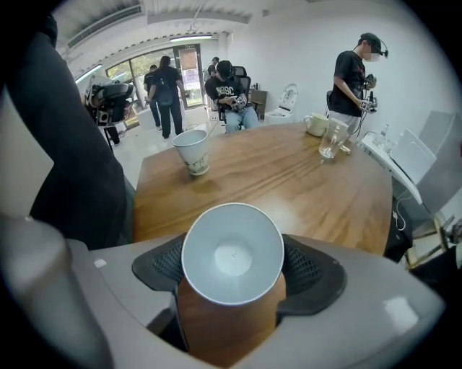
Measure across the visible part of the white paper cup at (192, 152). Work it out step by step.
True size ~ 5.7 cm
Endpoints: (179, 153), (207, 151)
Size in pixels = sqrt((207 - 179)**2 + (153 - 151)**2) = 28 px
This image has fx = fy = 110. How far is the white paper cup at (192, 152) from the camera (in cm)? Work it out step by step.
Depth = focal length * true size / size in pixels = 110 * 5.7 / 28 = 22.4 cm
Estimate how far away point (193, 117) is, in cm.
295.9
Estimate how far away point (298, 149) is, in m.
0.326
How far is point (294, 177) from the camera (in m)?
0.242
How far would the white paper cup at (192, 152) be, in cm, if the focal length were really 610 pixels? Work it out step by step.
Depth = focal length * true size / size in pixels = 610 * 5.7 / 28 = 124.2 cm
